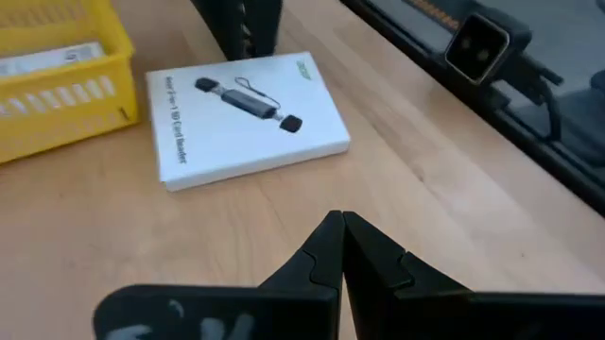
Q: Judging by the image, how wide do you think the box @ (247,119) is? Roughly is fine.
A: around 12 centimetres
Q: Where along the depth axis is the box @ (247,119), counting from the camera? Roughly is fine.
A: around 20 centimetres
